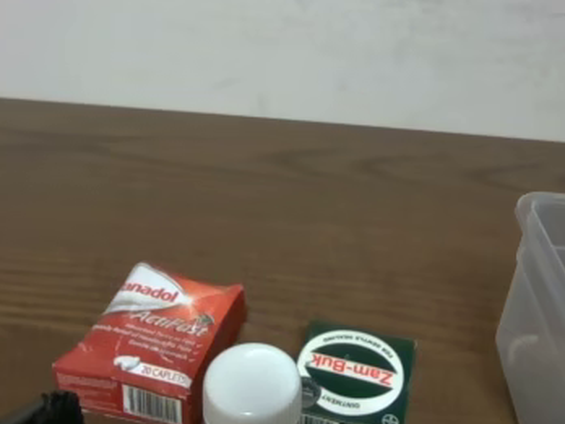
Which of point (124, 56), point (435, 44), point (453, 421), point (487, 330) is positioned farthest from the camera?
point (124, 56)

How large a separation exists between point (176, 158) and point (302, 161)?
0.405 ft

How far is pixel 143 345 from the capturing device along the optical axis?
266 mm

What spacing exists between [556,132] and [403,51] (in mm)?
206

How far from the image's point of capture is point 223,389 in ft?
0.515

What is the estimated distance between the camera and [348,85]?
0.586 meters

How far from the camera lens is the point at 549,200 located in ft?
0.926

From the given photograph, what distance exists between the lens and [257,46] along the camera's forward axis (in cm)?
57.3

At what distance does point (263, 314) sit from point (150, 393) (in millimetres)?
104

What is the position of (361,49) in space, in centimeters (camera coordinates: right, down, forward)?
(8.5, -17.3, 56.3)

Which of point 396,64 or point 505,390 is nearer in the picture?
point 505,390

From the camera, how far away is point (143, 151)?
20.94 inches

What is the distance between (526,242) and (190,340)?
180mm

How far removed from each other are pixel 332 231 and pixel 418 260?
73 millimetres

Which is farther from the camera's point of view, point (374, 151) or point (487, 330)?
point (374, 151)

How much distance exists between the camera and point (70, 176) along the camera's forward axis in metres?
0.485

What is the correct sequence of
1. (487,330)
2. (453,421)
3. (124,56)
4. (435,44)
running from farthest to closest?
(124,56) > (435,44) > (487,330) > (453,421)

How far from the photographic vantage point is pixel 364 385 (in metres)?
0.263

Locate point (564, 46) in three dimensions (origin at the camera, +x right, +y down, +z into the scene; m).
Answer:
(0.299, -0.176, 0.541)

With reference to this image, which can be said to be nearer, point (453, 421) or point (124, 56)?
point (453, 421)

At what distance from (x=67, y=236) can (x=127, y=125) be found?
0.206 meters

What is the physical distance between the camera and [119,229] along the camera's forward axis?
419mm

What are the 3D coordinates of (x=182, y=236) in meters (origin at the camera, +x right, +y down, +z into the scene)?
(-0.076, 0.019, 0.414)
